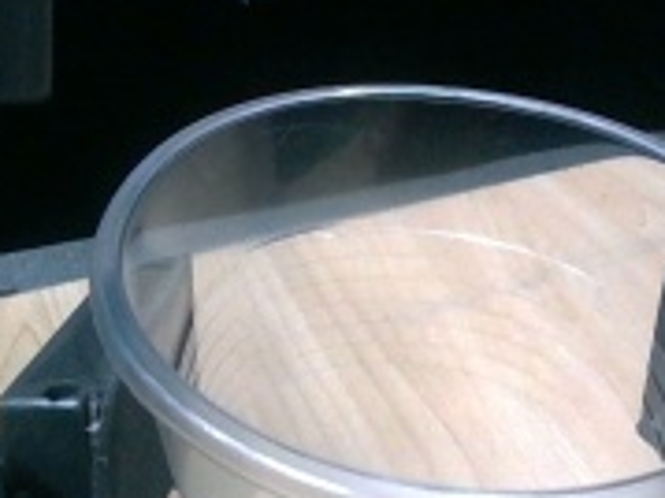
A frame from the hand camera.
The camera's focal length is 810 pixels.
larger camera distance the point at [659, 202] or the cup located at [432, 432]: the cup located at [432, 432]
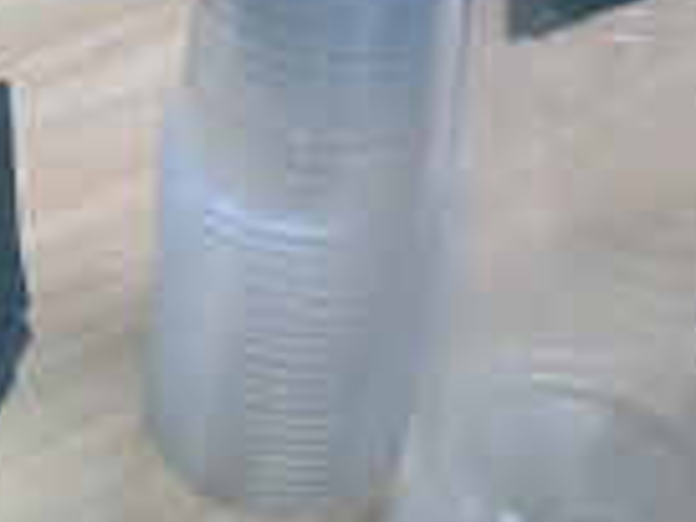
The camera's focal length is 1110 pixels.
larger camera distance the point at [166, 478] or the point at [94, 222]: the point at [94, 222]
